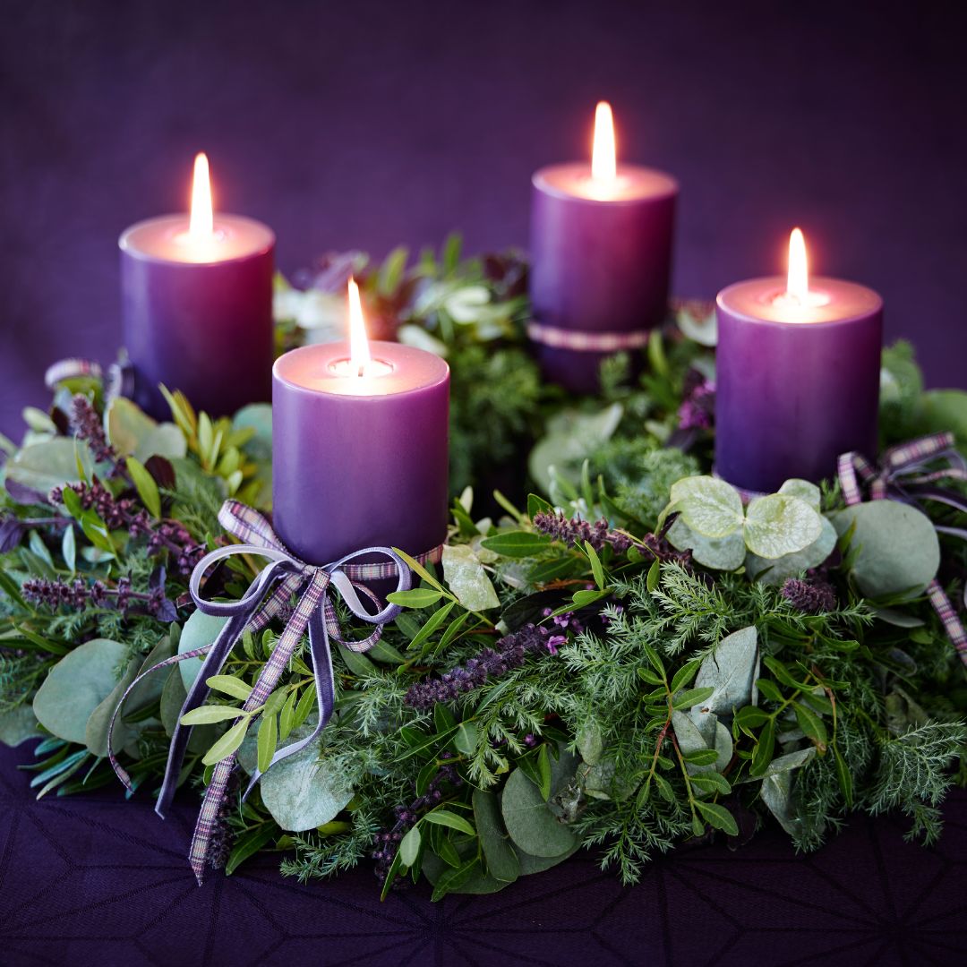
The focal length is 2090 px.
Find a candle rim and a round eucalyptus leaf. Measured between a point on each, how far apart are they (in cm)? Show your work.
Candle rim: pixel (376, 380), depth: about 81.0 cm
Round eucalyptus leaf: pixel (891, 547), depth: about 83.2 cm
Difference in the image plane: about 21.4 cm
Depth difference = 83.2 - 81.0 = 2.2 cm
Total distance = sqrt(difference in the image plane^2 + depth difference^2) = sqrt(21.4^2 + 2.2^2) = 21.5 cm
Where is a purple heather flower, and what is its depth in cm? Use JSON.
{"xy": [481, 668], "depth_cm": 77.6}
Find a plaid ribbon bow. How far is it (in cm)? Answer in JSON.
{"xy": [255, 619], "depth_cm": 80.0}
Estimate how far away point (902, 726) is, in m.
0.820
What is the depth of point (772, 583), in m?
0.817
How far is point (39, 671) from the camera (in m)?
0.839
